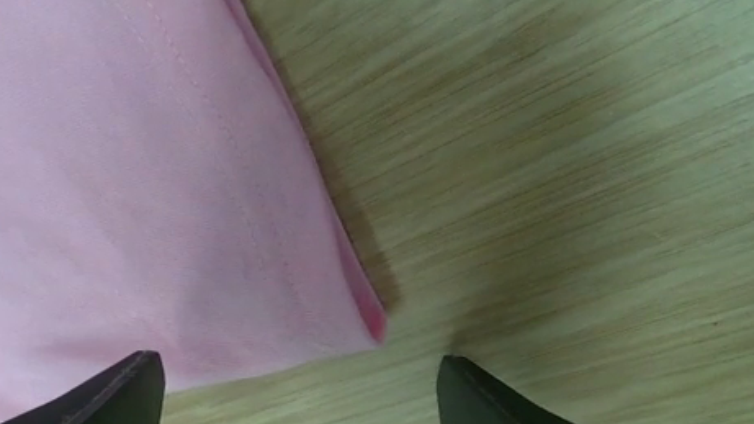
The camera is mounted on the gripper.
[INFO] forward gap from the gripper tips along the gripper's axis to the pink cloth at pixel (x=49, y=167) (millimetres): 41
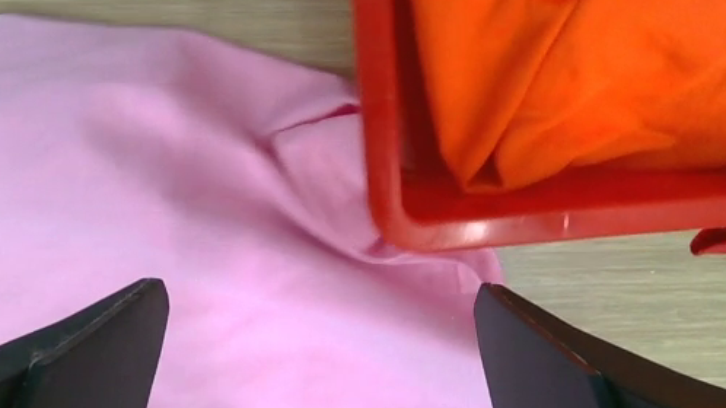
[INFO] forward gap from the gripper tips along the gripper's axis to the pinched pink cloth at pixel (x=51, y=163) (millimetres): 126
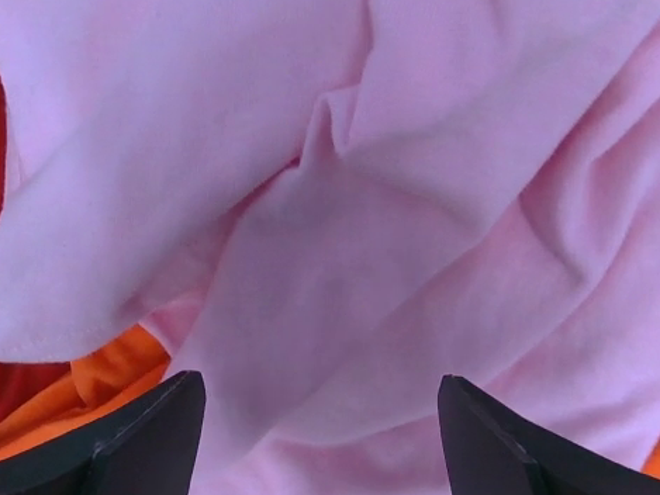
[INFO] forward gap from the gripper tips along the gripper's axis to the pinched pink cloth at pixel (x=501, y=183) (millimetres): 18
